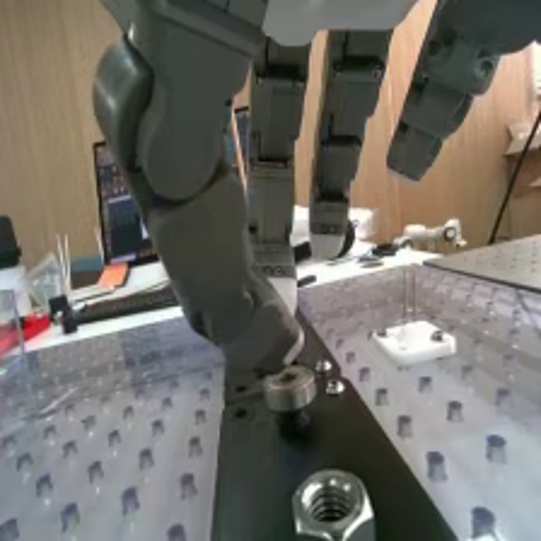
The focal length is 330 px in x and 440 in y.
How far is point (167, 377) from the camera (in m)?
0.251
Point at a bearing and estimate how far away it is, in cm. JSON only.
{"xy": [288, 387], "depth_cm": 14.4}
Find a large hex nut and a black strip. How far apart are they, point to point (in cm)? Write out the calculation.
Large hex nut: at (332, 505), depth: about 8.6 cm
Black strip: at (271, 464), depth: about 12.8 cm
Gap in the image plane: about 1.9 cm
Depth gap = 12.8 - 8.6 = 4.2 cm
Straight-line distance = sqrt(gap in the image plane^2 + depth gap^2) = sqrt(1.9^2 + 4.2^2) = 4.6 cm
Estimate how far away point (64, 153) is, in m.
2.535
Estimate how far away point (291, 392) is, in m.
0.142
